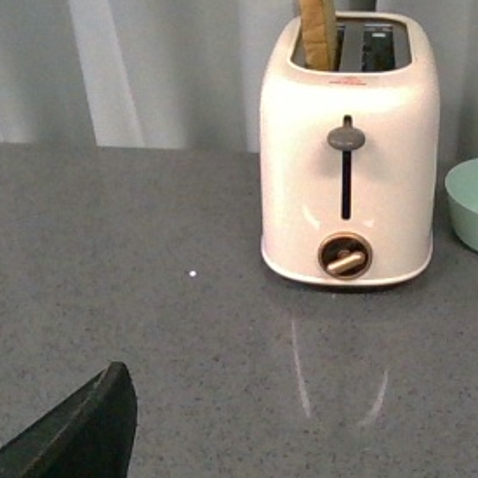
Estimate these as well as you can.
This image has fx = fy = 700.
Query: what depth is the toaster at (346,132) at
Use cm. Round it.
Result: Approx. 44 cm
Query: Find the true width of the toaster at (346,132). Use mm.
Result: Approx. 121 mm
